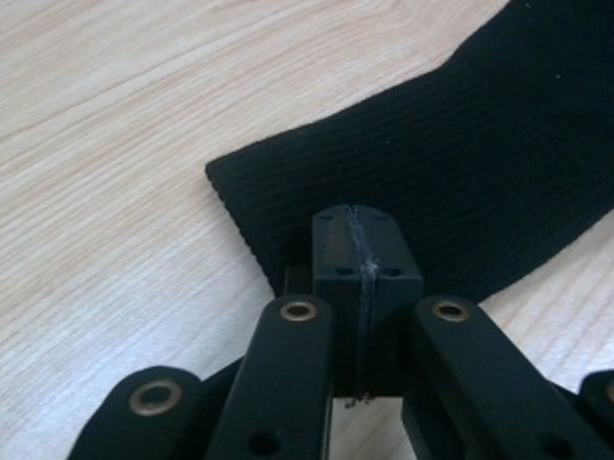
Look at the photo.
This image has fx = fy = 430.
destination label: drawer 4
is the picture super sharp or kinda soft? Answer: it's a bit soft and grainy, though you can still make things out.
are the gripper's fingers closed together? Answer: yes, the two fingertips are pressed together.
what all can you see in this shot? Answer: a dark ribbed piece of fabric on a light wood-grain surface, with a black gripper in front.
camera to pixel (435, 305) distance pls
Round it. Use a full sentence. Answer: The camera sees pixel (435, 305) at a depth of 0.07 m.
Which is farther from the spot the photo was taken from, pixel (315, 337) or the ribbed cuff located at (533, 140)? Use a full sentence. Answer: In this photo, of pixel (315, 337) and the ribbed cuff located at (533, 140), the more distant one is the ribbed cuff located at (533, 140).
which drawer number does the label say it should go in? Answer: drawer 4
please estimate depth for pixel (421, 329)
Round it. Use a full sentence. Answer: The depth at pixel (421, 329) is 0.07 m.
